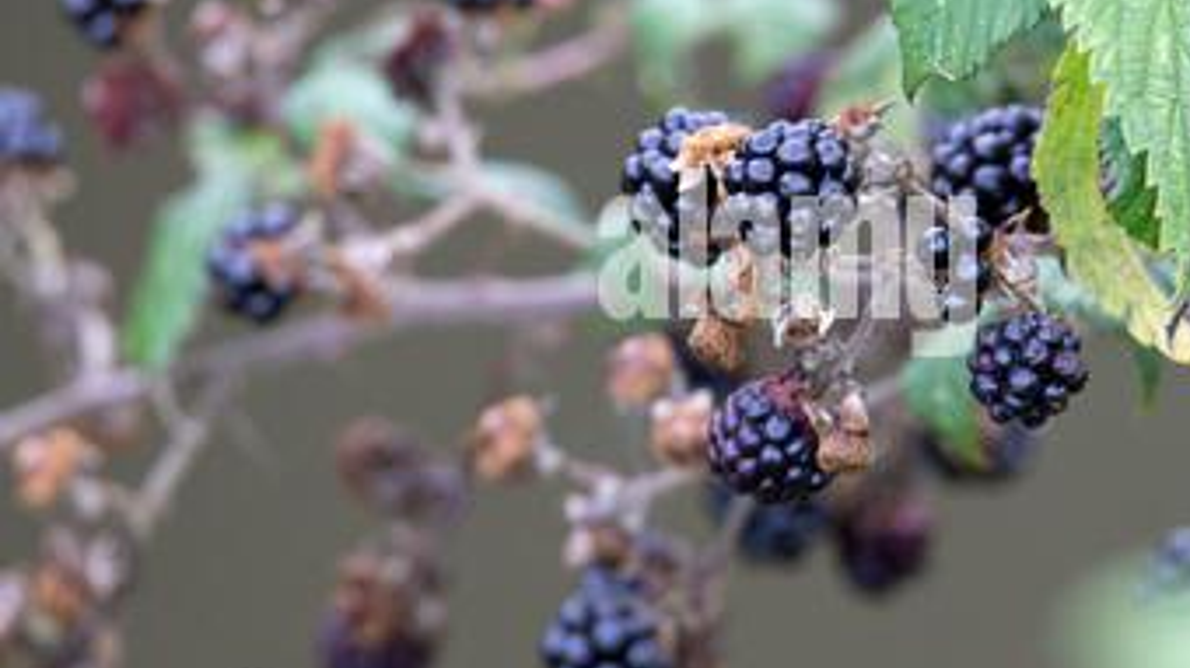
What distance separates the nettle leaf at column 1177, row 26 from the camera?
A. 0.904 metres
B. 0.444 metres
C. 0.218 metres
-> B. 0.444 metres
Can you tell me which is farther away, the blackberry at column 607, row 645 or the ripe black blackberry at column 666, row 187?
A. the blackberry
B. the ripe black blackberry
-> A. the blackberry
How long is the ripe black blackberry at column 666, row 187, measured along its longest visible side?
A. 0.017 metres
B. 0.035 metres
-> A. 0.017 metres
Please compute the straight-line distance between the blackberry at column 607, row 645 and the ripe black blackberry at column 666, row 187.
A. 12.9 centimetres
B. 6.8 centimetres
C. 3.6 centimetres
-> A. 12.9 centimetres
